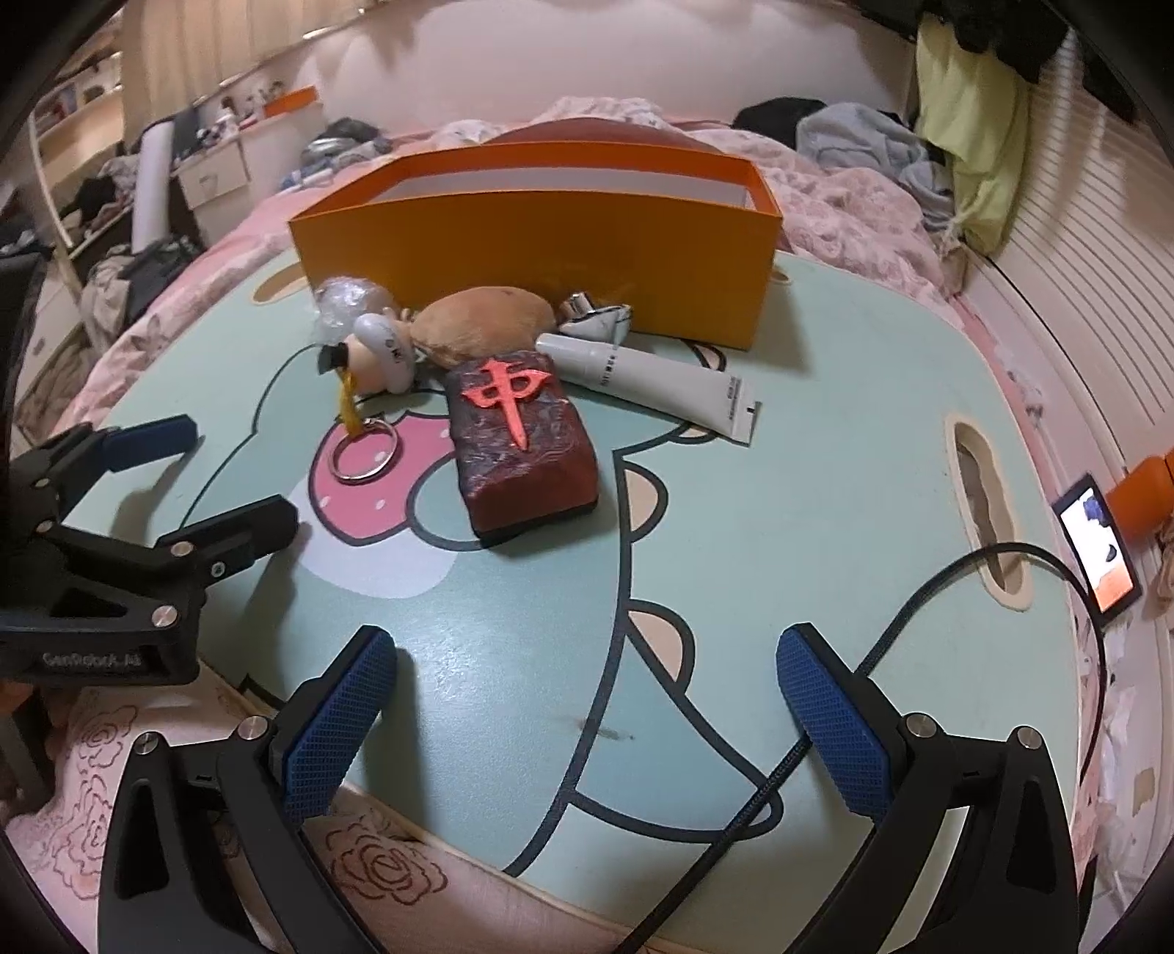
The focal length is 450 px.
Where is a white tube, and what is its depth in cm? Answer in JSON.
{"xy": [646, 382], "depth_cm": 15.7}
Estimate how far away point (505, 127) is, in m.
0.765
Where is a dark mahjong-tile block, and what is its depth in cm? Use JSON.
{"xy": [522, 441], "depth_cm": 11.9}
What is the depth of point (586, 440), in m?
0.124
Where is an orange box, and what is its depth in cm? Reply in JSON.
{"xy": [536, 250], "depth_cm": 16.8}
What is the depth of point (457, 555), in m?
0.130
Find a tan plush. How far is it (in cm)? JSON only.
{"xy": [481, 323], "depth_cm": 15.4}
